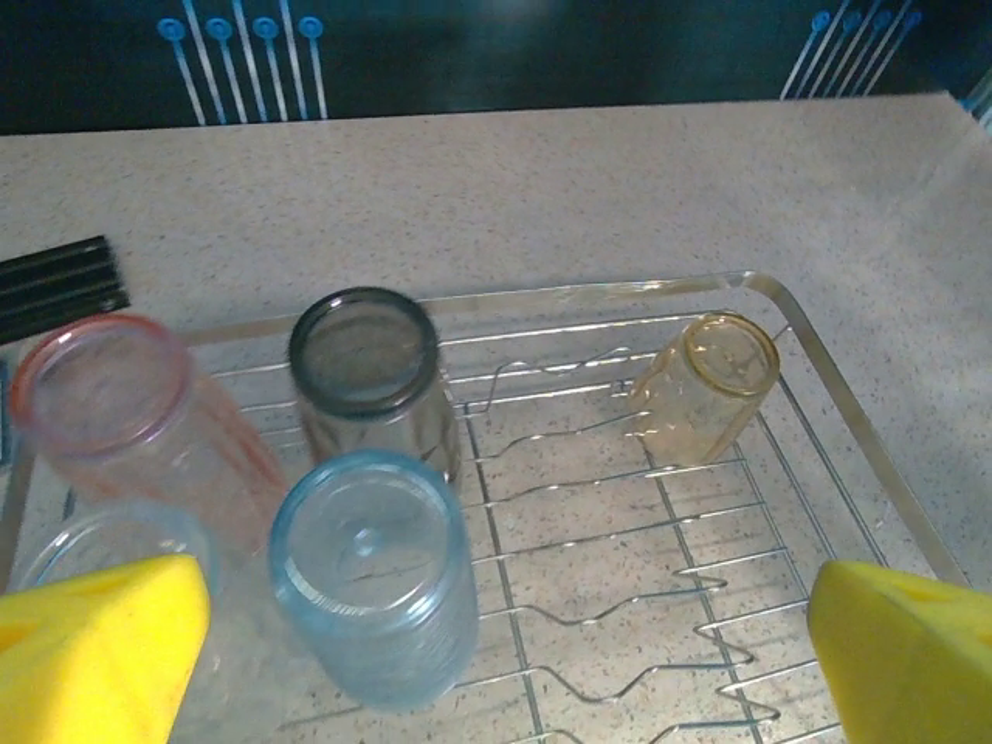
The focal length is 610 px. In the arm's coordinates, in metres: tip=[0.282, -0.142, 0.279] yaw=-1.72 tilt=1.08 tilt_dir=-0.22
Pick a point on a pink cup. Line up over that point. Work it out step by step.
Pink cup: pixel (117, 411)
Going straight down, the gripper lands at: (437, 727)
Error right in the picture ≈ -0.128 m
Error up in the picture ≈ 0.084 m
Picture right, in the arm's axes = (cos(yaw), sin(yaw)) = (cos(-1.72), sin(-1.72)) = (-0.149, -0.989)
Picture up, in the arm's axes = (-sin(yaw), cos(yaw)) = (0.989, -0.149)
Move = error right · picture right + error up · picture up = -0.128 · (-0.149, -0.989) + 0.084 · (0.989, -0.149) = (0.102, 0.114) m
New position = tip + move = (0.282, -0.142) + (0.102, 0.114) = (0.384, -0.028) m
Length of the move = √(0.102² + 0.114²) = 0.153 m
Already lined up (within 0.02 m)? 0.153 ≥ 0.02, so no
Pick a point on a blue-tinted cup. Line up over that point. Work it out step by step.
Blue-tinted cup: pixel (372, 582)
Going straight down, the gripper lands at: (437, 727)
Error right in the picture ≈ -0.030 m
Error up in the picture ≈ 0.029 m
Picture right, in the arm's axes = (cos(yaw), sin(yaw)) = (cos(-1.72), sin(-1.72)) = (-0.149, -0.989)
Picture up, in the arm's axes = (-sin(yaw), cos(yaw)) = (0.989, -0.149)
Move = error right · picture right + error up · picture up = -0.030 · (-0.149, -0.989) + 0.029 · (0.989, -0.149) = (0.033, 0.025) m
New position = tip + move = (0.282, -0.142) + (0.033, 0.025) = (0.315, -0.117) m
Length of the move = √(0.033² + 0.025²) = 0.041 m
Already lined up (within 0.02 m)? 0.041 ≥ 0.02, so no
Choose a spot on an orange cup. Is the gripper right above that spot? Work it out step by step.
Orange cup: pixel (710, 388)
Going straight down, the gripper lands at: (437, 727)
Error right in the picture ≈ 0.130 m
Error up in the picture ≈ 0.152 m
Picture right, in the arm's axes = (cos(yaw), sin(yaw)) = (cos(-1.72), sin(-1.72)) = (-0.149, -0.989)
Picture up, in the arm's axes = (-sin(yaw), cos(yaw)) = (0.989, -0.149)
Move = error right · picture right + error up · picture up = 0.130 · (-0.149, -0.989) + 0.152 · (0.989, -0.149) = (0.131, -0.151) m
New position = tip + move = (0.282, -0.142) + (0.131, -0.151) = (0.413, -0.293) m
Length of the move = √(0.131² + (-0.151)²) = 0.200 m
Lined up (within 0.02 m)? 0.200 ≥ 0.02, so no
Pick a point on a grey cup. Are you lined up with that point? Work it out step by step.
Grey cup: pixel (369, 365)
Going straight down, the gripper lands at: (437, 727)
Error right in the picture ≈ -0.041 m
Error up in the picture ≈ 0.110 m
Picture right, in the arm's axes = (cos(yaw), sin(yaw)) = (cos(-1.72), sin(-1.72)) = (-0.149, -0.989)
Picture up, in the arm's axes = (-sin(yaw), cos(yaw)) = (0.989, -0.149)
Move = error right · picture right + error up · picture up = -0.041 · (-0.149, -0.989) + 0.110 · (0.989, -0.149) = (0.115, 0.024) m
New position = tip + move = (0.282, -0.142) + (0.115, 0.024) = (0.397, -0.118) m
Length of the move = √(0.115² + 0.024²) = 0.117 m
Lined up (within 0.02 m)? 0.117 ≥ 0.02, so no
